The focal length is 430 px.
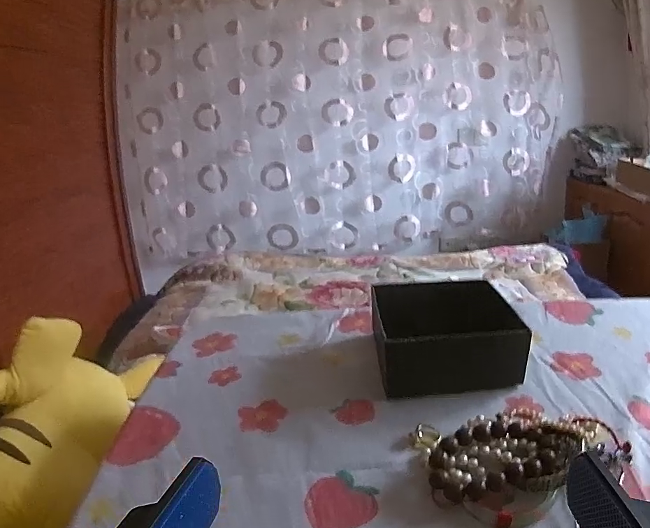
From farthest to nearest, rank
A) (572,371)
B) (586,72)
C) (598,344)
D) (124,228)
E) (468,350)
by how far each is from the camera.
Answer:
(586,72) > (124,228) > (598,344) > (572,371) > (468,350)

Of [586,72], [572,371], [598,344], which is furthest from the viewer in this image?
[586,72]

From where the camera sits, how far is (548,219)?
2200 millimetres

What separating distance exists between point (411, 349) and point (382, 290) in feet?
0.390

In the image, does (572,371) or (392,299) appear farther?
(392,299)

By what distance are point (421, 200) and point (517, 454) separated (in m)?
2.033

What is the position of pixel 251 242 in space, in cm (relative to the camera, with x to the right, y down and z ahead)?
(-38.8, -12.1, 224.7)

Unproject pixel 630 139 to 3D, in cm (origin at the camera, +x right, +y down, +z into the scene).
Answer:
(166.6, -79.7, 192.4)

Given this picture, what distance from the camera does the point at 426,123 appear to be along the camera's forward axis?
2067 millimetres

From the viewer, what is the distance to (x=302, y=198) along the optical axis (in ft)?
7.175

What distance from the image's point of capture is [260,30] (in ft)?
6.308

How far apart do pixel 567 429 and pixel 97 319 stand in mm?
1146

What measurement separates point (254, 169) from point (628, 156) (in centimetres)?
194.5

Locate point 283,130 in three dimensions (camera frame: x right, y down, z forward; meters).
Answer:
(-0.220, -0.670, 2.080)

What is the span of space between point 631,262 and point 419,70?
1374mm

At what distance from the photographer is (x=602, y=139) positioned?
192.6 cm

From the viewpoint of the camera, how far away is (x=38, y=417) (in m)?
0.500

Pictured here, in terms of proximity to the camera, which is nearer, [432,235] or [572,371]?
[572,371]

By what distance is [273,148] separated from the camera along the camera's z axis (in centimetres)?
210.5

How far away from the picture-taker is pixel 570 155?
2.089m

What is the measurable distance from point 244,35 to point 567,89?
67.60 inches

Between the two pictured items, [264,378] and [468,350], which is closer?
[468,350]

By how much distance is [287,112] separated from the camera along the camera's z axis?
205.4cm
